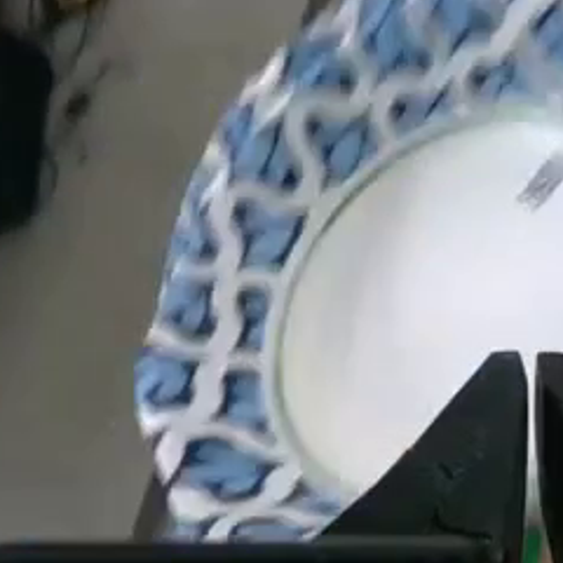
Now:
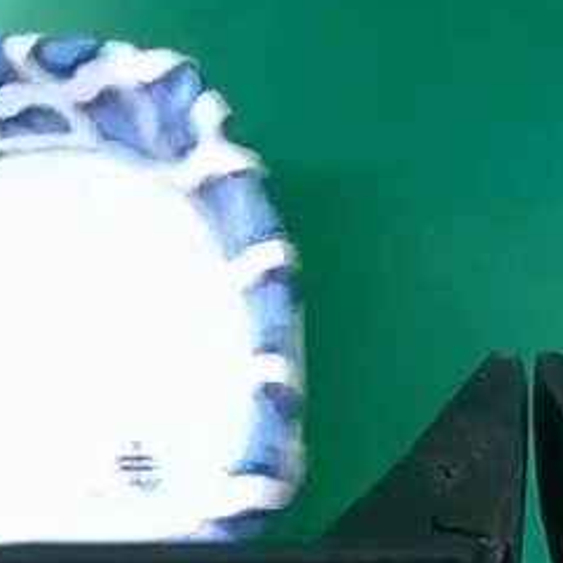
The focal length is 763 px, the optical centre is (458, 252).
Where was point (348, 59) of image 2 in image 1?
out of view
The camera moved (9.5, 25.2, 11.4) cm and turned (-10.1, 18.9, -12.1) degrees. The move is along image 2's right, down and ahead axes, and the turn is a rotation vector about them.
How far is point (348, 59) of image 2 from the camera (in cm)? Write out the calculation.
In image 1: out of view, so can't triangulate
Estimated depth ≈ 22.9 cm
